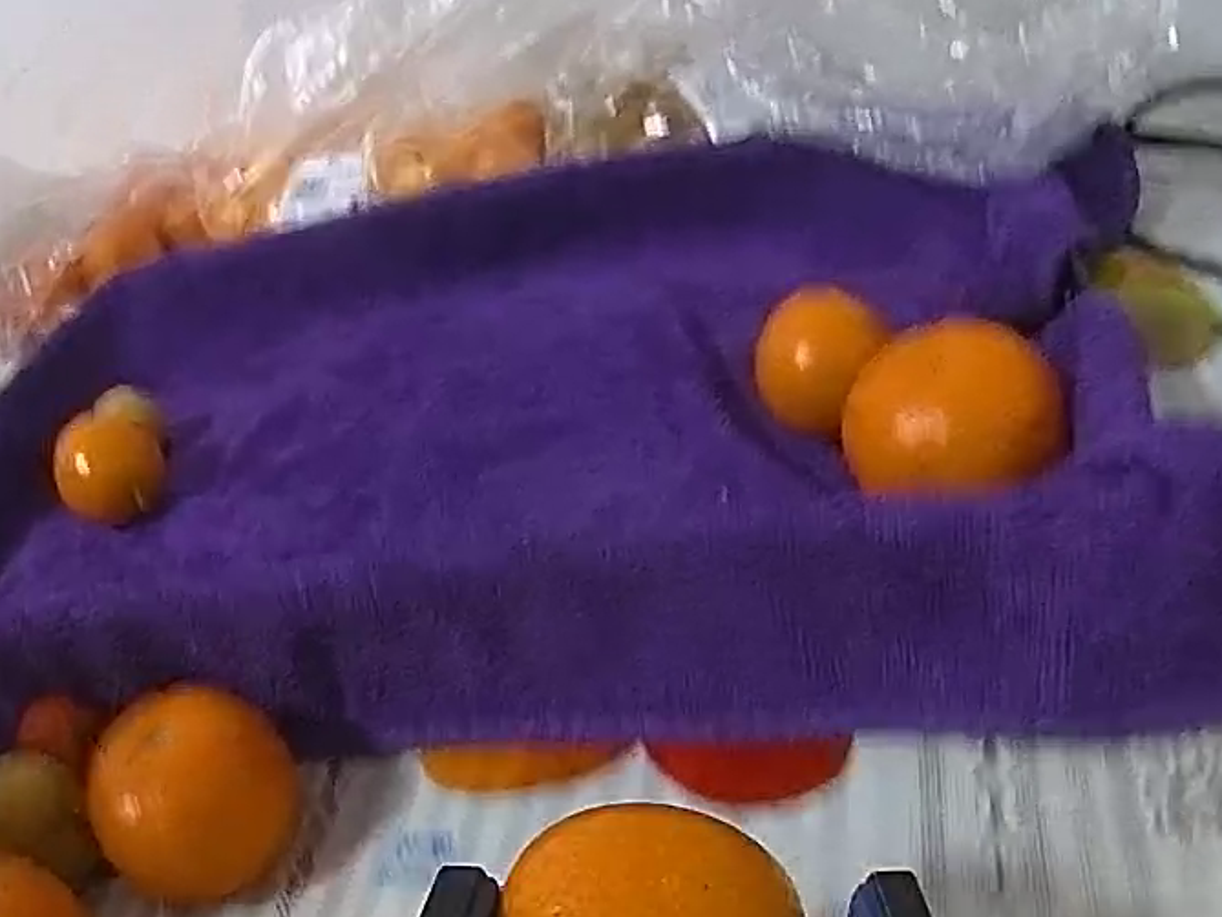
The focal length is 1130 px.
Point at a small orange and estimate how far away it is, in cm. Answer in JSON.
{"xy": [192, 777], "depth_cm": 17.9}
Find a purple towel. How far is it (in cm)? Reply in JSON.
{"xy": [486, 488], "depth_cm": 26.3}
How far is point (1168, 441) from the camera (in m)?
0.17
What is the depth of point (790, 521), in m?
0.18
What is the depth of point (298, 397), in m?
0.33
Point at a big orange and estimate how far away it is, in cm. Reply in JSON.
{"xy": [952, 406], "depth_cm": 19.4}
